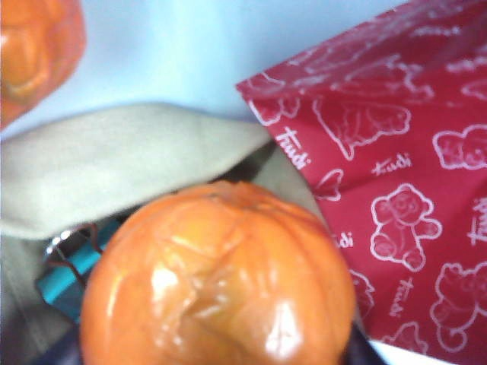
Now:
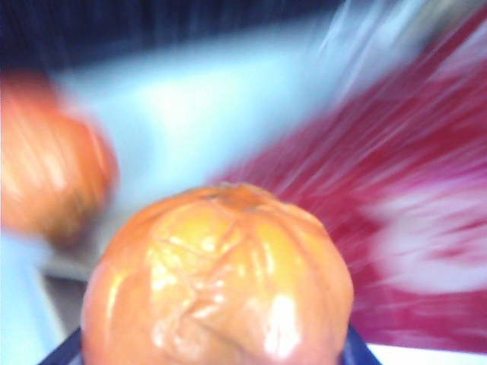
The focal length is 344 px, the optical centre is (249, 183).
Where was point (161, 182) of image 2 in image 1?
[163, 78]
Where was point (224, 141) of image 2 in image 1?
[268, 23]
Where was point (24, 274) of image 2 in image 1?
out of view
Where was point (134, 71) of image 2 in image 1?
out of view
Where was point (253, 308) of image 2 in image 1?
moved
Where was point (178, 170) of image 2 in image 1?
[191, 61]
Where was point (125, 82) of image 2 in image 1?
out of view
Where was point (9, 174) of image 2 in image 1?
out of view
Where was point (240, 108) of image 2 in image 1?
out of view
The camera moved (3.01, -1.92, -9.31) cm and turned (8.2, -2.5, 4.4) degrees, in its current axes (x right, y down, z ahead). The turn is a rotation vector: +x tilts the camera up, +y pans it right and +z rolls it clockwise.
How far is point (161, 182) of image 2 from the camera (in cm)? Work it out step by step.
Match in image 1: (163, 78)
Lens distortion: small
Corrected for the turn = (163, 78) rotated by (-8.2, 2.5, -4.4) degrees = (176, 137)
Parallax in y = 137 − 182 = -45 px
Pixels from centre = 137 − 183 = -46 px
Depth = (focal length × move down − pixels from centre × move ahead) ÷ parallax = (344 × (-1.92) − (-46) × (-9.31)) ÷ (-45) = (-660.48 − 428.26) ÷ (-45) = -1088.74 ÷ (-45) = 24.2 cm
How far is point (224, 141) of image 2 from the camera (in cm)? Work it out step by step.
Match in image 1: (268, 23)
Lens distortion: small
Corrected for the turn = (268, 23) rotated by (-8.2, 2.5, -4.4) degrees = (272, 78)
Parallax in y = 78 − 141 = -63 px
Pixels from centre = 78 − 183 = -105 px
Depth = (focal length × move down − pixels from centre × move ahead) ÷ parallax = (344 × (-1.92) − (-105) × (-9.31)) ÷ (-63) = (-660.48 − 977.55) ÷ (-63) = -1638.03 ÷ (-63) = 26.0 cm
